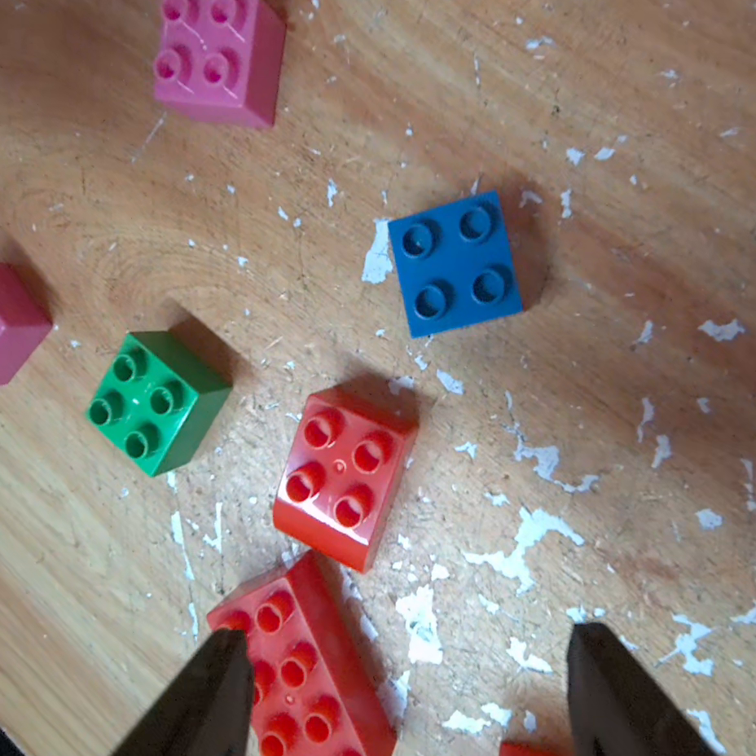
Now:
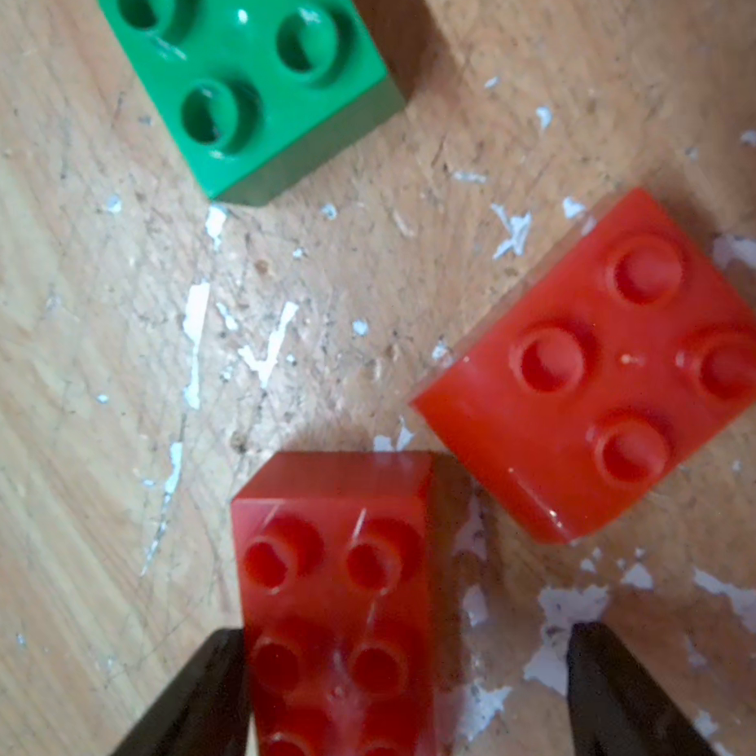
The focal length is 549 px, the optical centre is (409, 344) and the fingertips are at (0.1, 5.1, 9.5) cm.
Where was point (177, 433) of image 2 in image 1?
[189, 598]
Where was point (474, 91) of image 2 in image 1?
[259, 368]
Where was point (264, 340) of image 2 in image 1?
[212, 527]
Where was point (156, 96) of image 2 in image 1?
[117, 445]
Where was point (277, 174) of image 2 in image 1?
[181, 451]
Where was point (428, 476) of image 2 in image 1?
[311, 568]
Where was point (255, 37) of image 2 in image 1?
[143, 406]
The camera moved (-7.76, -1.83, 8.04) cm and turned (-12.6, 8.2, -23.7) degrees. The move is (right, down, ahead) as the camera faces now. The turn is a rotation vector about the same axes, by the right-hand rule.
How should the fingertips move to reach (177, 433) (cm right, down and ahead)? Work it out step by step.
In image 1: (189, 598)
Lens distortion: small
Corrected for the turn = (189, 598) rotated by (12.6, -8.2, 23.7) degrees = (46, 355)
Disparity in x = 46 - 177 = -131 px
Pixels from centre = 46 - 409 = -363 px
Depth = (focal length × move right - pixels from centre × move ahead) / disparity = (549 × (-7.76) - (-363) × 8.04) / (-131) = (-4260.24 - (-2918.52)) / (-131) = -1341.72 / (-131) = 10.2 cm
Right of the camera ≈ -4.3 cm
Down from the camera ≈ 1.5 cm
From the fingertips = (right, down, depth) - fingertips = (-4.3, 1.5, 10.2) - (0.1, 5.1, 9.5) = (-4.4, -3.6, 0.7) cm
Would the fingertips close on that exact spot? no
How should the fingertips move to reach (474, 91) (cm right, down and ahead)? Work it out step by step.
In image 1: (259, 368)
Lens distortion: small
Corrected for the turn = (259, 368) rotated by (12.6, -8.2, 23.7) degrees = (196, 163)
Disparity in x = 196 - 474 = -278 px
Pixels from centre = 196 - 409 = -213 px
Depth = (focal length × move right - pixels from centre × move ahead) / disparity = (549 × (-7.76) - (-213) × 8.04) / (-278) = (-4260.24 - (-1712.52)) / (-278) = -2547.72 / (-278) = 9.2 cm
Right of the camera ≈ 1.1 cm
Down from the camera ≈ -3.9 cm
From the fingertips = (right, down, depth) - fingertips = (1.1, -3.9, 9.2) - (0.1, 5.1, 9.5) = (1.0, -9.0, -0.3) cm
Would the fingertips close on that exact spot? no
